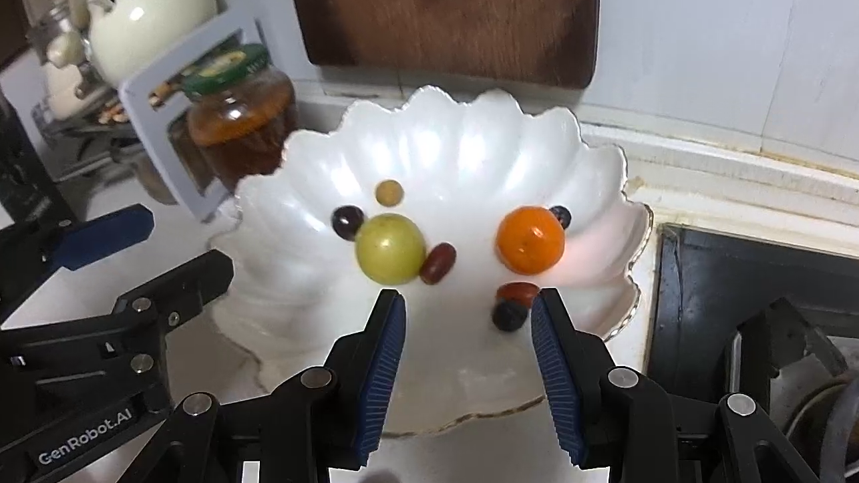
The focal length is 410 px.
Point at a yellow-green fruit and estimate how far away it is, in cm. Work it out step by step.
Location: (389, 246)
Edge pixels: (379, 215), (401, 283)
Size in pixels = √((401 − 379)² + (283 − 215)²) = 71 px
Real size ≈ 4.7 cm
Depth = focal length × real size ÷ size in pixels = 410 × 4.7 ÷ 71 = 27.1 cm
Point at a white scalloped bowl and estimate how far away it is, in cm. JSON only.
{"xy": [482, 159], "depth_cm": 35.3}
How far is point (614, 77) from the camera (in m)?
0.309
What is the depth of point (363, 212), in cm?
33.6
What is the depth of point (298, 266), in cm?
28.8
